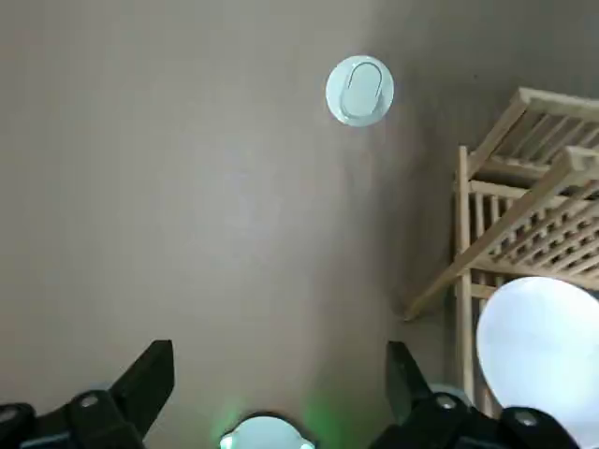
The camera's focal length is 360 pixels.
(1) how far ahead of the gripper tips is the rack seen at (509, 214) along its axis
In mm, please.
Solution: 215 mm
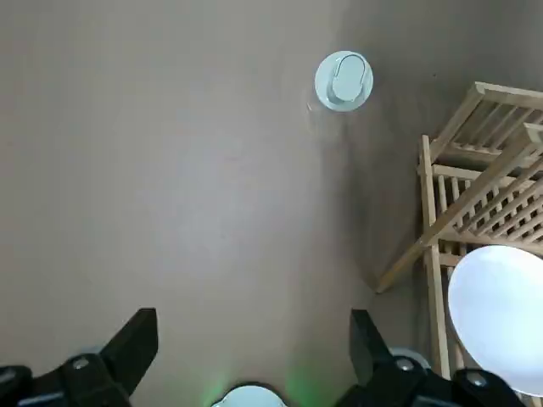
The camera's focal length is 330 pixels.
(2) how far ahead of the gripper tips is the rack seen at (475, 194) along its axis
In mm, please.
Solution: 226 mm
